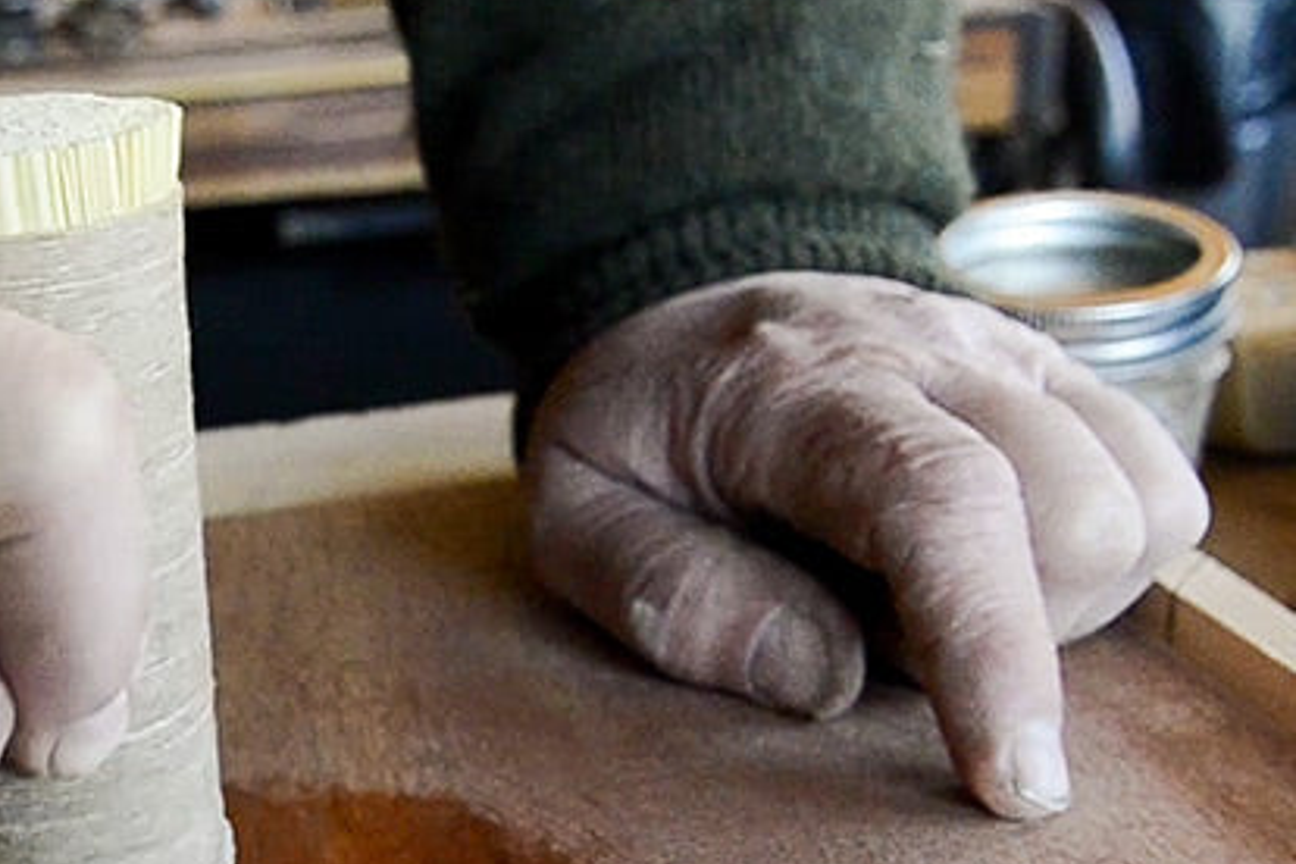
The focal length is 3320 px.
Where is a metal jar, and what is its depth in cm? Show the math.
Pixel: (1112, 289)
Edges: (965, 211), (1228, 355)
Apparent size = √((1228 - 965)² + (355 - 211)²) = 300 px
Real size ≈ 6.1 cm
Distance = focal length × real size / apparent size = 3320 × 6.1 / 300 = 67.5 cm
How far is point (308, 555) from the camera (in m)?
0.670
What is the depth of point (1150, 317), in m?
0.642
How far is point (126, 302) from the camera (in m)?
0.480
